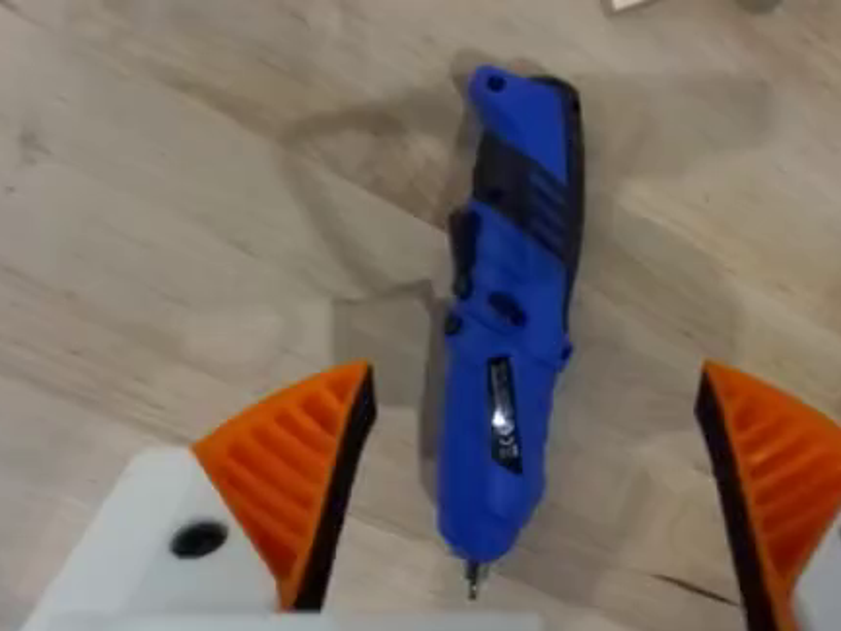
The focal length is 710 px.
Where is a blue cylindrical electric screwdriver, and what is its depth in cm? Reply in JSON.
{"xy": [509, 332], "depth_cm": 27.8}
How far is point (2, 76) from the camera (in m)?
0.26
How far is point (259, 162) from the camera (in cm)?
28.5
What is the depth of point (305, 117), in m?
0.28
